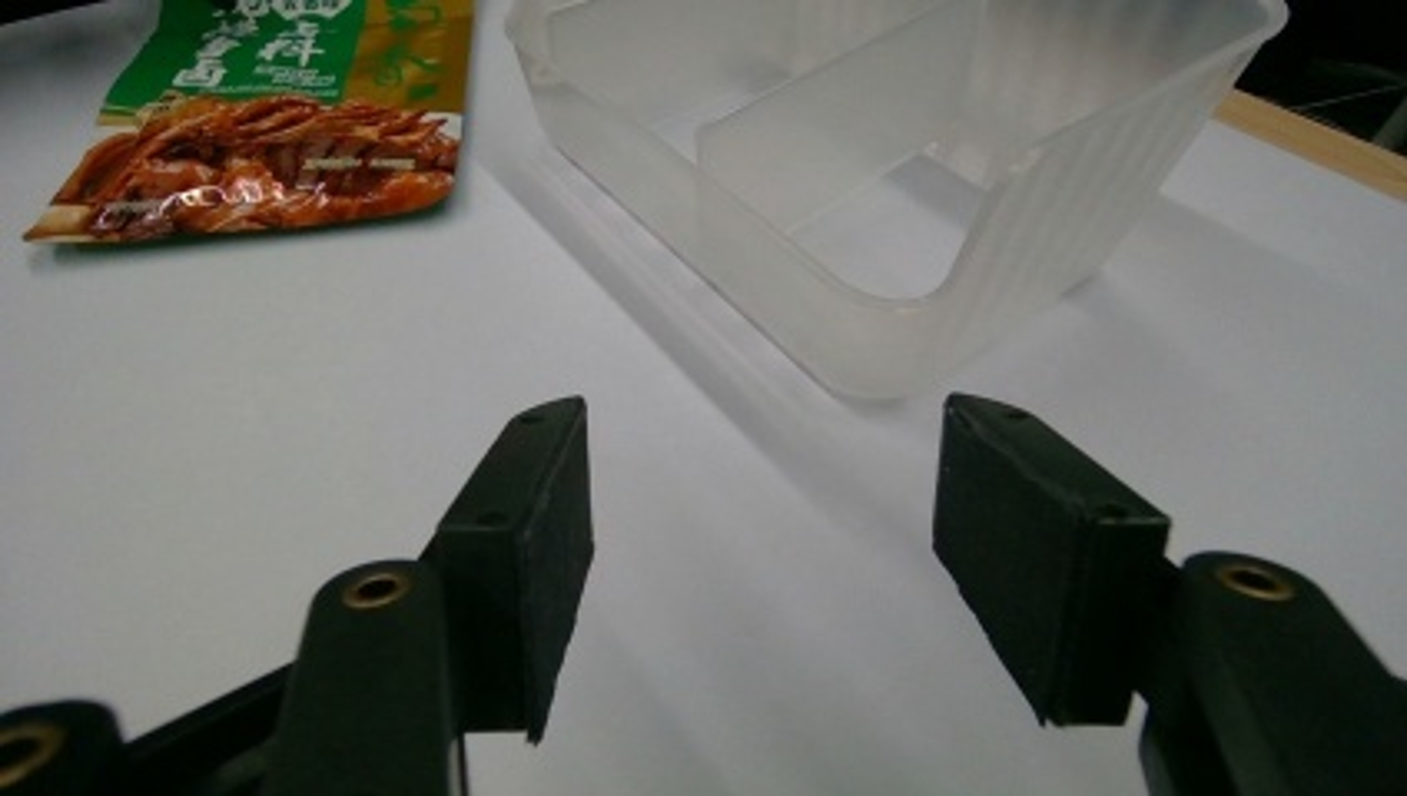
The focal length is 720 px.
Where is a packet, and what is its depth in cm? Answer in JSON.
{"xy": [280, 121], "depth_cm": 31.6}
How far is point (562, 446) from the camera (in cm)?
8.8
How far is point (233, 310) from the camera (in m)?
0.256
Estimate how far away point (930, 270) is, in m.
0.268
